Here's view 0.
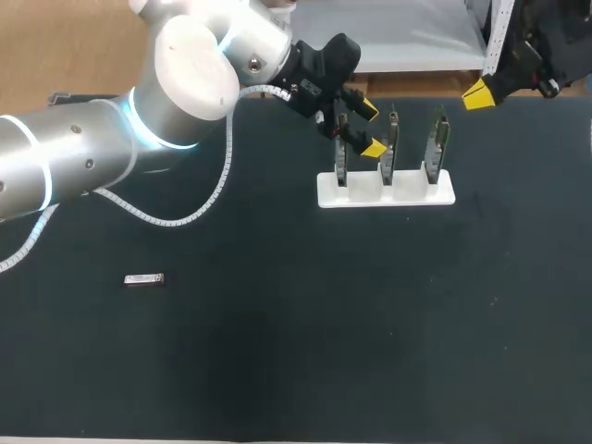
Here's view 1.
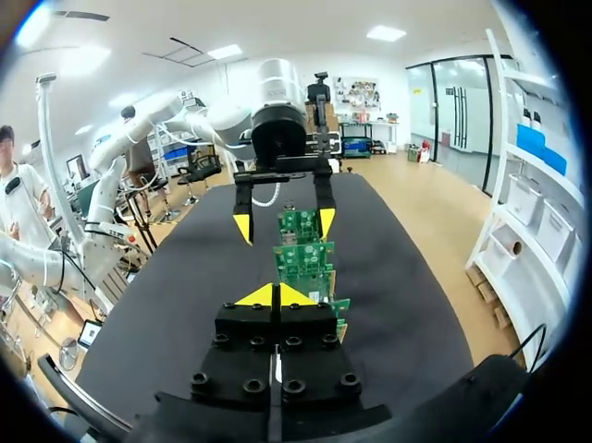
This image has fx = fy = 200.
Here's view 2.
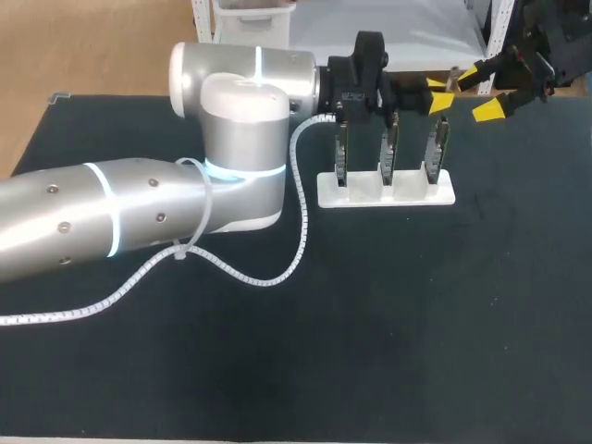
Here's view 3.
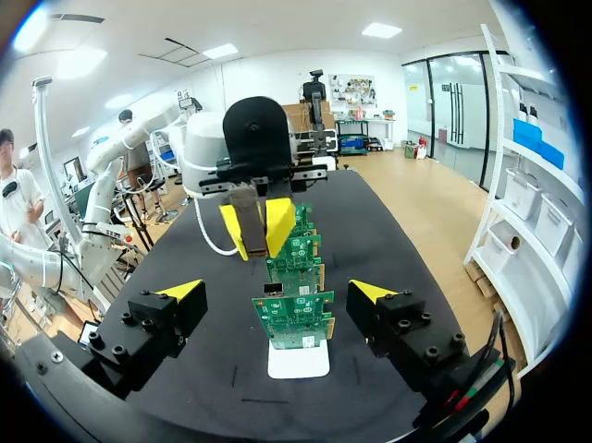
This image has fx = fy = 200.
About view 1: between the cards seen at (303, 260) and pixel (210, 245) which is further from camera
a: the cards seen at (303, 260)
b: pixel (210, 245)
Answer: b: pixel (210, 245)
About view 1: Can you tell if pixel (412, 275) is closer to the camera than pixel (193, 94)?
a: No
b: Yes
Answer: b: Yes
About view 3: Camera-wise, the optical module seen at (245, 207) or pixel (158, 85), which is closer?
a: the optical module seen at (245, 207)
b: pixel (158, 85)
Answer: a: the optical module seen at (245, 207)
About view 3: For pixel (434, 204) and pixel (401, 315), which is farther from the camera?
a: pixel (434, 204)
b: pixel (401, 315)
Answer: a: pixel (434, 204)
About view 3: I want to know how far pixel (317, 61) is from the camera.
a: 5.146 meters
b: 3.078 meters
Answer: b: 3.078 meters
